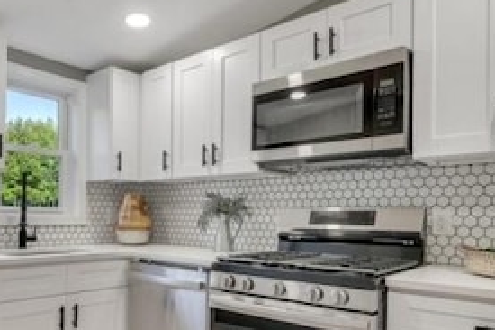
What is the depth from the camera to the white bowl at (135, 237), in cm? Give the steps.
Opposite edges: (115, 236), (150, 236)
Physical span parallel to the image plane ≈ 25.9 cm
Span in the image = 150 − 115 = 35 px
Focal length ≈ 470 px
Depth = focal length × physical span ÷ span in the image = 470 × 25.9 ÷ 35 = 347.8 cm
